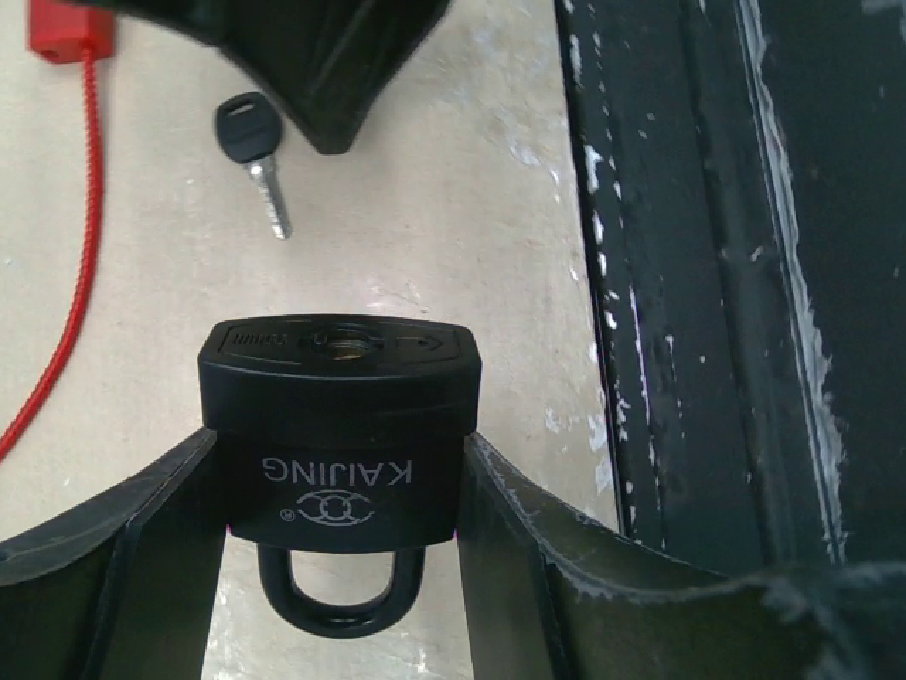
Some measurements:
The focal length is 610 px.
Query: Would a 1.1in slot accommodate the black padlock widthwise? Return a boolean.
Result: false
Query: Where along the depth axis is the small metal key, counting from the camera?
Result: about 9.8in
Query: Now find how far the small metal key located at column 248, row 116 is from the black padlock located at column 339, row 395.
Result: about 7.0in
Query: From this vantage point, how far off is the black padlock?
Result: about 4.4in
